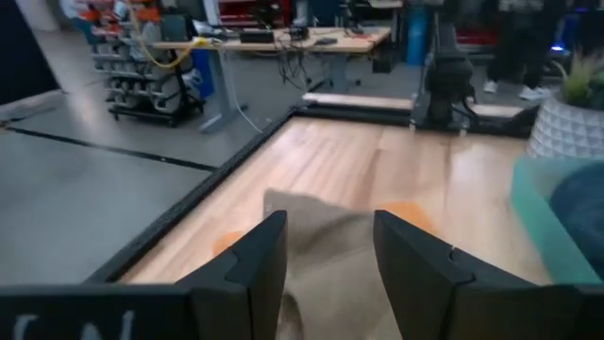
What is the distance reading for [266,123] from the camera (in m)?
3.109

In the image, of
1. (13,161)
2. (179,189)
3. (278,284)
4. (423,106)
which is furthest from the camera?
(13,161)

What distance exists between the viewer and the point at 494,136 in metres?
0.677

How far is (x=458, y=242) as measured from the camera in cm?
42.7

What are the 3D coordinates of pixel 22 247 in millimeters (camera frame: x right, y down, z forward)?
(-1739, 460, 1862)

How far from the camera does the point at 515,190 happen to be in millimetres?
470

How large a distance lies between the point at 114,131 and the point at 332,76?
2.419 metres

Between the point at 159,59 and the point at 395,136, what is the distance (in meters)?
2.828

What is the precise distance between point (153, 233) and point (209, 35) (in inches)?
99.45

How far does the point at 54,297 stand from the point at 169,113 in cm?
349.8

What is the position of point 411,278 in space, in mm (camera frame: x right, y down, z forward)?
(27, 27, 77)

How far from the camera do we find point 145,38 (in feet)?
8.804

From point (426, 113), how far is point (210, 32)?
2471mm

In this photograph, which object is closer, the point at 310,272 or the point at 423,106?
the point at 310,272

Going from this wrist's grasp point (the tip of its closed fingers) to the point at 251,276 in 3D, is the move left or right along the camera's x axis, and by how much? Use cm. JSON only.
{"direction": "left", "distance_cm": 2.1}

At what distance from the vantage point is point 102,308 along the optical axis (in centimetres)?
3.6

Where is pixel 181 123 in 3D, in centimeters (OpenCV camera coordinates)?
(-135.3, -54.9, 335.3)

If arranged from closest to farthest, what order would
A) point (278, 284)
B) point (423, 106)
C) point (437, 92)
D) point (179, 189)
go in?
point (278, 284), point (437, 92), point (423, 106), point (179, 189)

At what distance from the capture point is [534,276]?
1.217 feet

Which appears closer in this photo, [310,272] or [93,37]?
[310,272]

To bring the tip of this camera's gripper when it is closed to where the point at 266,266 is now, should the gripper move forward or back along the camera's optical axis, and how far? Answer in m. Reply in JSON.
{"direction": "back", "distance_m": 0.038}

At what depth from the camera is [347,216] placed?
298 millimetres

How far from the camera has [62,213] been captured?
2.125m

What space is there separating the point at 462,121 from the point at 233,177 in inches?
20.76

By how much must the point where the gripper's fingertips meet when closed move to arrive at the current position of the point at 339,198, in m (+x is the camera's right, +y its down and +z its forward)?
(0.050, 0.025, 0.420)

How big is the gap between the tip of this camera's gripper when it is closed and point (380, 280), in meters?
0.158
